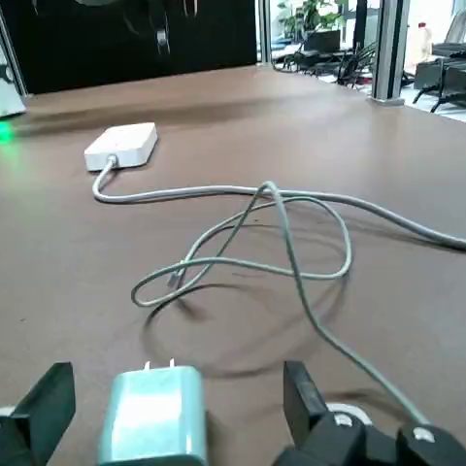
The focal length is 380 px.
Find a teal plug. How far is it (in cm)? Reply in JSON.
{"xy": [154, 413], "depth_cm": 15.3}
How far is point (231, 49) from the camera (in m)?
1.64
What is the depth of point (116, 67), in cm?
158.9
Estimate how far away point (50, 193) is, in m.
0.48
